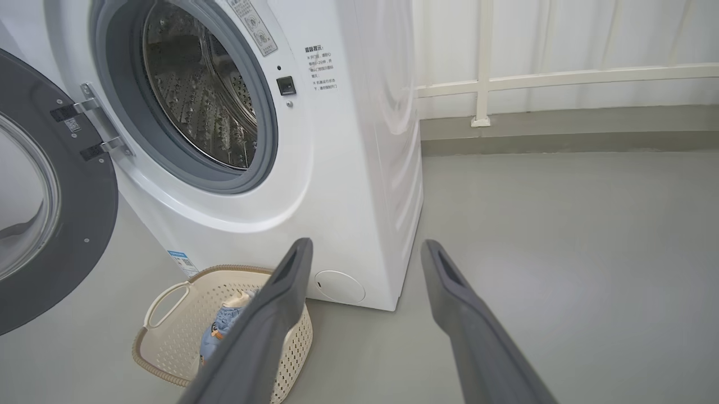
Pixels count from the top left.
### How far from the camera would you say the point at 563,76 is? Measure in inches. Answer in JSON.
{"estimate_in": 34.9}

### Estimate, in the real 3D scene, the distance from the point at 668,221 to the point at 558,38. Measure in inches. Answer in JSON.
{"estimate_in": 24.4}

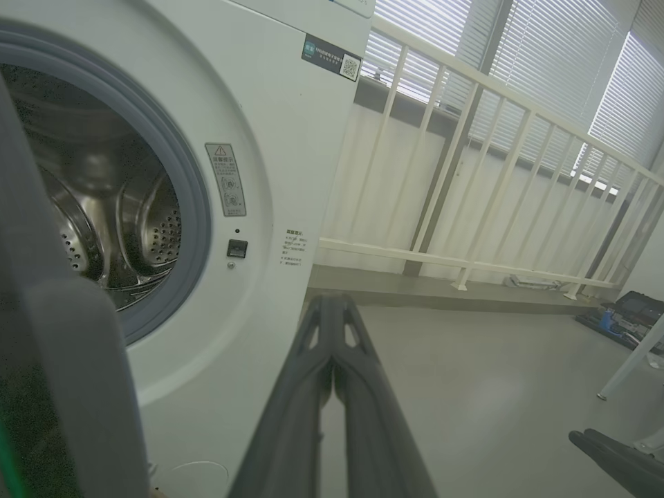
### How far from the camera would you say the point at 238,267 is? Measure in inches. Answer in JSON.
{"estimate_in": 15.8}

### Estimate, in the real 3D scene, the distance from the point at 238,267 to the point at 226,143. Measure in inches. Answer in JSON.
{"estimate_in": 5.5}

